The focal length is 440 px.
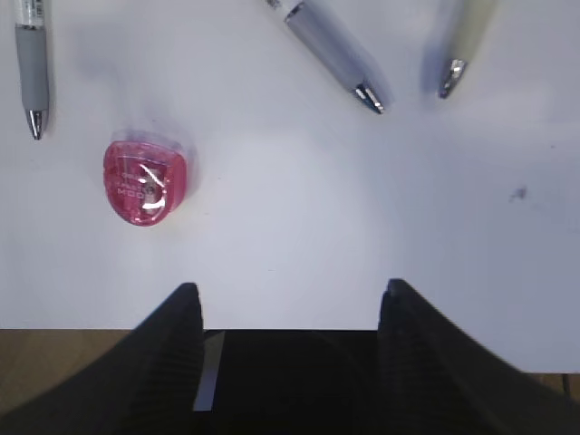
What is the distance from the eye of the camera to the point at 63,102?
0.23m

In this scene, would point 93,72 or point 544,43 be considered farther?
point 93,72

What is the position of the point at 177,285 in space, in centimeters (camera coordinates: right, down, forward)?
(-6.6, 4.9, 25.6)

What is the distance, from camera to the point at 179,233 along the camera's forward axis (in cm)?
24.4

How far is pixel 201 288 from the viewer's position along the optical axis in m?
0.25

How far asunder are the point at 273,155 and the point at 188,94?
0.165 feet

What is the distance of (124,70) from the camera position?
21.8cm

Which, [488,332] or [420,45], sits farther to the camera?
[488,332]

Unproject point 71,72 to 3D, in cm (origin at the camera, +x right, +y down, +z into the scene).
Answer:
(-11.0, -6.4, 22.4)

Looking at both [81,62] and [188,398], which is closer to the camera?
[188,398]

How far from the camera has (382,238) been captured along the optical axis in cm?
22.1

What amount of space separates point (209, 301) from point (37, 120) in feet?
0.43

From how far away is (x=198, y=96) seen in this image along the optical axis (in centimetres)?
21.5

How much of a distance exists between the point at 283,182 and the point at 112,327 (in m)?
0.15

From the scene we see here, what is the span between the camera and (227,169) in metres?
0.23

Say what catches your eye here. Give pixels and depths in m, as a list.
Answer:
- pale green pen (462, 41): 0.177 m
- sharpener (146, 181): 0.217 m

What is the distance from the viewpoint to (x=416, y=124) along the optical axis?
199 millimetres

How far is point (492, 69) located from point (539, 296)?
0.11 metres
